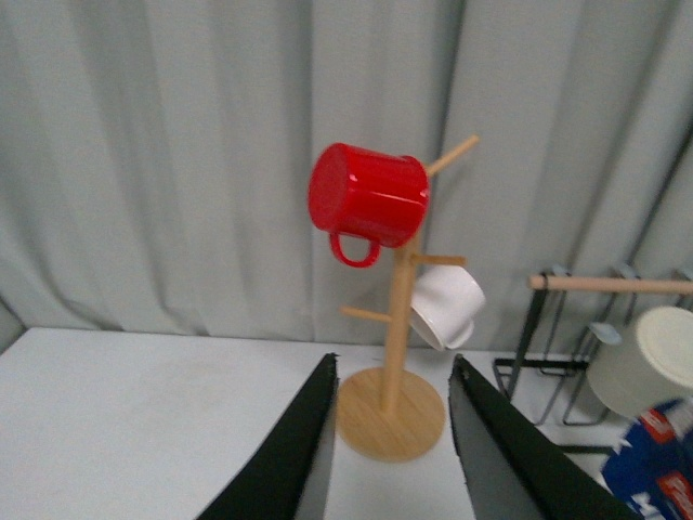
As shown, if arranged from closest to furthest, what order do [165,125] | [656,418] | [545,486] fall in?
[545,486] < [656,418] < [165,125]

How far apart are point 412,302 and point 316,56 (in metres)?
0.23

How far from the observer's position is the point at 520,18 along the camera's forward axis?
33.2 centimetres

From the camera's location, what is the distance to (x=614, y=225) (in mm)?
440

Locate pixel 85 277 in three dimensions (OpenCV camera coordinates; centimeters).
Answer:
(-32.4, 1.4, 53.1)

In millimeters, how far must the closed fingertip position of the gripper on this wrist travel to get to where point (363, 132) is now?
325

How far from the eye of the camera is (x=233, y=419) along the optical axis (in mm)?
481

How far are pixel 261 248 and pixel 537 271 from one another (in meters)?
0.31

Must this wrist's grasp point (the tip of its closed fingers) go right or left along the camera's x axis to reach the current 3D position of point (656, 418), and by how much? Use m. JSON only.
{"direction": "right", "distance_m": 0.198}

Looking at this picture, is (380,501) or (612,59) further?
(380,501)

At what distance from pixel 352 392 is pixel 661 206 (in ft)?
1.25

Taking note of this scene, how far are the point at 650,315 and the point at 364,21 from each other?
0.35 m

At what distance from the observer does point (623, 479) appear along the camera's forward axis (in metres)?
0.30

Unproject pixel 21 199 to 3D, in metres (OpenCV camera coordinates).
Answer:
(-0.355, -0.073, 0.467)

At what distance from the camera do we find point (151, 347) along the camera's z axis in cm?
57.8

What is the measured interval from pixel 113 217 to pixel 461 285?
370 millimetres

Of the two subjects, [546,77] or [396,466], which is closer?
[546,77]

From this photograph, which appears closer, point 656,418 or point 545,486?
point 545,486

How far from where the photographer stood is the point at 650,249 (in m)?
0.46

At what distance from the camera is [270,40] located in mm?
361

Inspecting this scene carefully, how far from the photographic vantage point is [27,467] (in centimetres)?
42.7

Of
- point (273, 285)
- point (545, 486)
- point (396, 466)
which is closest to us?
point (545, 486)

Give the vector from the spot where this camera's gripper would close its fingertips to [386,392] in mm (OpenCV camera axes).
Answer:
(33, 112, 358)

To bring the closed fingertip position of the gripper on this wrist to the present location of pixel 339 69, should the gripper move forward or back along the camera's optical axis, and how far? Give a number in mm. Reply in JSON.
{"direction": "forward", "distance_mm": 261}

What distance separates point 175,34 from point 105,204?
19.4 cm

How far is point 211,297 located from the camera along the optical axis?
530mm

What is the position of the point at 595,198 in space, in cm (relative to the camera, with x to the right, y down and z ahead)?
(25.1, -6.9, 43.3)
